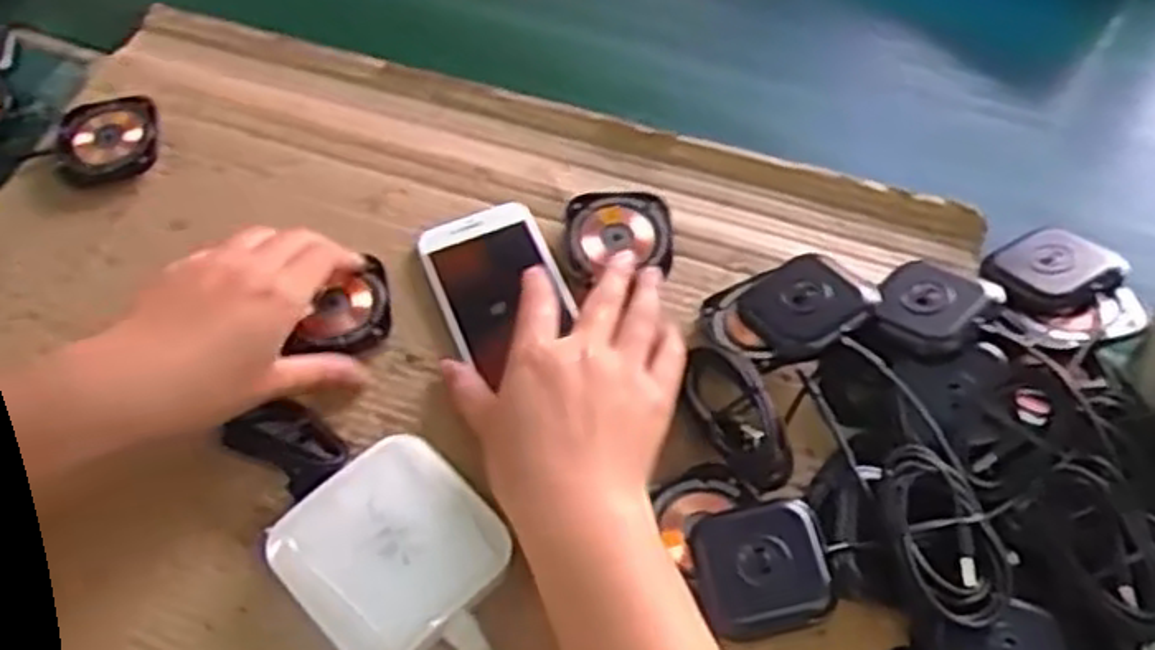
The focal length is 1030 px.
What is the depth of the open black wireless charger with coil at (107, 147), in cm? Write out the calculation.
Edges: (55, 142), (158, 142)
Real size ≈ 6.2 cm
Size in the image = 158 - 55 = 103 px
Depth = focal length * real size / size in the image = 1030 * 6.2 / 103 = 62.0 cm
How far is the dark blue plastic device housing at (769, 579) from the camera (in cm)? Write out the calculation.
Edges: (693, 588), (825, 554)
Real size ≈ 6.2 cm
Size in the image = sqrt((825 - 693)^2 + (588 - 554)^2) = 136 px
Depth = focal length * real size / size in the image = 1030 * 6.2 / 136 = 47.0 cm
